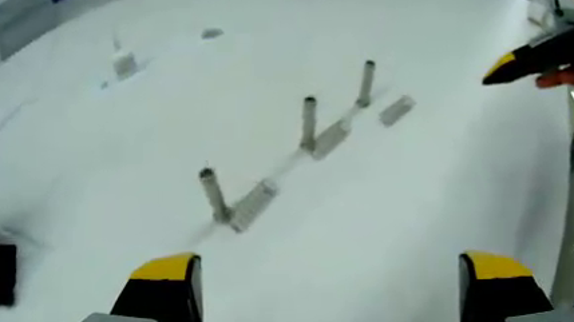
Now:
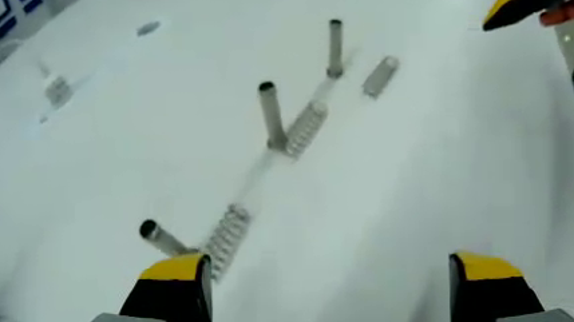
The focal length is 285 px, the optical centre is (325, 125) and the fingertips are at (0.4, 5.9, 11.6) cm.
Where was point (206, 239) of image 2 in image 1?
[238, 201]
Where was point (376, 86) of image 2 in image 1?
[391, 118]
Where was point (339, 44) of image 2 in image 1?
[370, 81]
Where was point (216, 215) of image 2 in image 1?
[250, 186]
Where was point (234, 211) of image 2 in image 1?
[265, 186]
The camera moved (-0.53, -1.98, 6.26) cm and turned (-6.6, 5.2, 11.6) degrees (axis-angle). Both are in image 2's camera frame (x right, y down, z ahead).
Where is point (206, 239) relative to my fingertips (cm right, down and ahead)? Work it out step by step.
Match in image 1: (238, 201)
Lens distortion: too large to triangulate
Estimated depth ≈ 16.4 cm
Right of the camera ≈ -7.8 cm
Down from the camera ≈ 7.5 cm
From the fingertips = (right, down, depth) − fingertips = (-7.8, 7.5, 16.4) − (0.4, 5.9, 11.6) = (-8.2, 1.6, 4.8) cm
Would the fingertips close on that exact spot? no
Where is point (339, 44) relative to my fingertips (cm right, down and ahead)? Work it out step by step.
Match in image 1: (370, 81)
Lens distortion: small
Corrected for the turn = (370, 81) rotated by (6.6, -5.2, -11.6) degrees = (332, 42)
Disparity in x = 332 − 339 = -7 px, too small to triangulate
Estimated depth ≈ 24.4 cm
Right of the camera ≈ 1.2 cm
Down from the camera ≈ -7.1 cm
From the fingertips = (right, down, depth) − fingertips = (1.2, -7.1, 24.4) − (0.4, 5.9, 11.6) = (0.8, -13.0, 12.8) cm
Would the fingertips close on that exact spot? no
